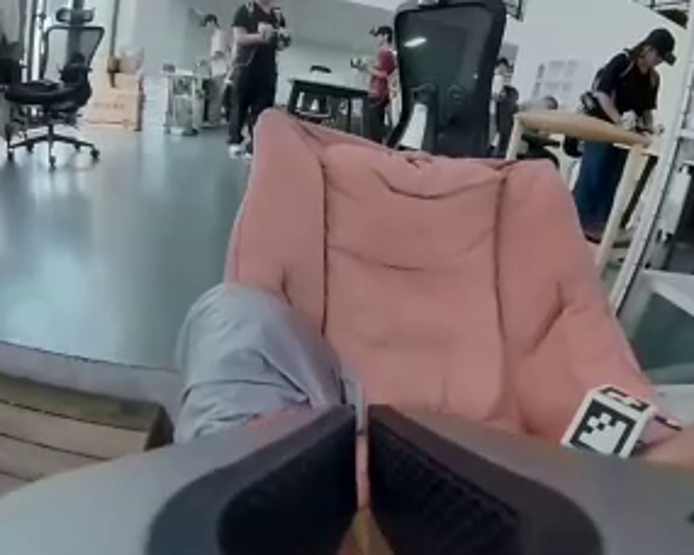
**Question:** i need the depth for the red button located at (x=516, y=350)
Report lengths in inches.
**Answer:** can't see any red button

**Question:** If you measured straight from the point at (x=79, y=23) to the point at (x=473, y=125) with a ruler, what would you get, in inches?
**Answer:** 126.0 in

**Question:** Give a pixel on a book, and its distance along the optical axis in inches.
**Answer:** not visible

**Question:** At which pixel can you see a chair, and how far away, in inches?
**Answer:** (x=424, y=281), 26.0 in

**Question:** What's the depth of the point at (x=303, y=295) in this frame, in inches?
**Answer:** 21.2 in

